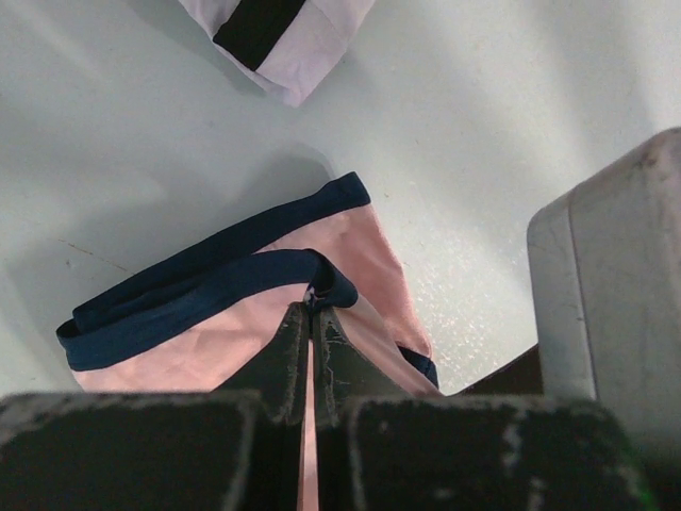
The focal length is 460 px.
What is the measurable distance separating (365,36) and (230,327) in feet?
0.461

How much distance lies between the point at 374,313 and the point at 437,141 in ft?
0.339

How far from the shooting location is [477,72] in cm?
23.6

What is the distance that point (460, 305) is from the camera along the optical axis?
0.265 m

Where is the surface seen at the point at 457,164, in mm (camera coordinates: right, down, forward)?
(60, -48, 242)

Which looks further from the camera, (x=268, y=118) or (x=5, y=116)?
(x=268, y=118)

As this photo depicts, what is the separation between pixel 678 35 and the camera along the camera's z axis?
30.5 centimetres

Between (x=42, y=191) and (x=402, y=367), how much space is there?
15.4 centimetres

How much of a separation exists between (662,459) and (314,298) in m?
0.112

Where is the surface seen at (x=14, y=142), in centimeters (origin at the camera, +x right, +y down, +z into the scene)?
(-11.1, -3.9, 15.0)

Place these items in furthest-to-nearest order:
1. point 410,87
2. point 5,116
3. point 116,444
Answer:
point 410,87 → point 5,116 → point 116,444

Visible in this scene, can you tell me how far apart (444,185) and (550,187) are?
0.082 meters

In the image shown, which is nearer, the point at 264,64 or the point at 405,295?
the point at 264,64

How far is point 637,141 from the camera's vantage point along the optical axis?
31.0 centimetres

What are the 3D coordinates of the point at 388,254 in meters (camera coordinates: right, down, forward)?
(0.023, 0.000, 0.225)

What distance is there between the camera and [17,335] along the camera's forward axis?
0.163 meters

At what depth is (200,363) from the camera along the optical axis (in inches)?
7.62

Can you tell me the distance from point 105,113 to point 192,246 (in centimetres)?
5.9

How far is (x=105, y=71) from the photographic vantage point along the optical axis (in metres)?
0.158

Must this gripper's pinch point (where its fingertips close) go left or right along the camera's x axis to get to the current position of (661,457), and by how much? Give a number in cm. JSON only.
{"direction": "right", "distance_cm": 4.3}

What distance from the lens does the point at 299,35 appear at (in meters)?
0.167

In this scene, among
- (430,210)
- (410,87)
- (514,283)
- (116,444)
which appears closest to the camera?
(116,444)

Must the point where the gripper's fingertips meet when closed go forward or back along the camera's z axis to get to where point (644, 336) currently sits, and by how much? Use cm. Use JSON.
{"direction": "back", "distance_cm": 9.7}

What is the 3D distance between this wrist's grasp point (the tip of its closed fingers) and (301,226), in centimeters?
6.3

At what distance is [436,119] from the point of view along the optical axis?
0.230 m

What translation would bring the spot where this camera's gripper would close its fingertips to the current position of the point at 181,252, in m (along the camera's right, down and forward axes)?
(-0.056, -0.020, 0.034)

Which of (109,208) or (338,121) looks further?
(338,121)
